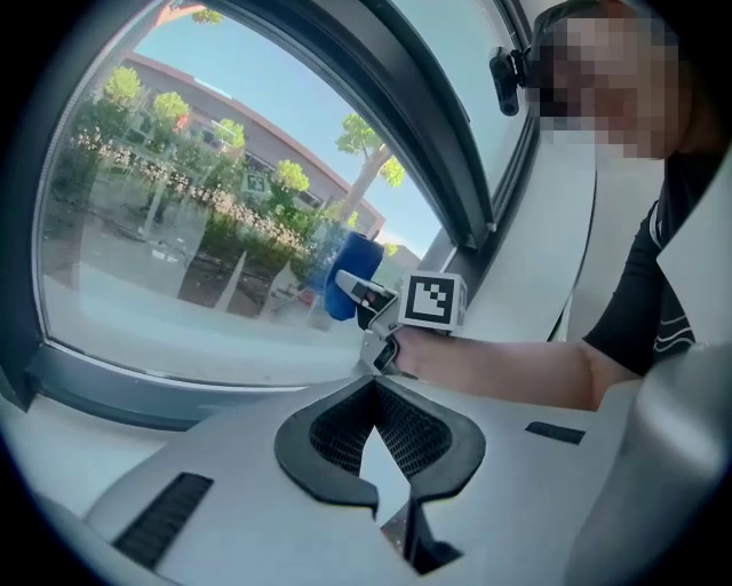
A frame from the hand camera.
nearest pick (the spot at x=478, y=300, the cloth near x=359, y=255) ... The cloth near x=359, y=255
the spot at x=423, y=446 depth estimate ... 63 millimetres
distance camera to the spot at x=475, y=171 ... 297 millimetres
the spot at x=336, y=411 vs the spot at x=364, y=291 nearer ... The spot at x=336, y=411
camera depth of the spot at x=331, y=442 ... 64 millimetres
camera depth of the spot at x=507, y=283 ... 429 millimetres
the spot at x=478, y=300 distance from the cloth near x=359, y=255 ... 410 millimetres
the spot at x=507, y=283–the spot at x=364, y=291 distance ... 452 millimetres
